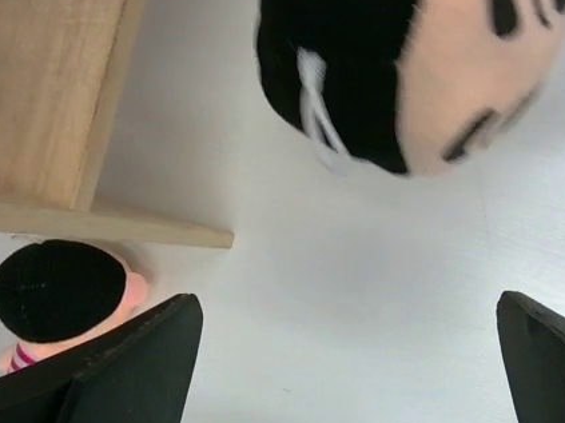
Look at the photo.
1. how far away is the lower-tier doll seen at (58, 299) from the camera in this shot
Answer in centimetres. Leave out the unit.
45.8
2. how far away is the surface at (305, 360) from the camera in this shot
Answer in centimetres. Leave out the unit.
45.8
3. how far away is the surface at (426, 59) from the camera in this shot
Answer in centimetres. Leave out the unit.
13.4
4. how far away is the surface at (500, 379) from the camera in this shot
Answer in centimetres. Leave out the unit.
40.4
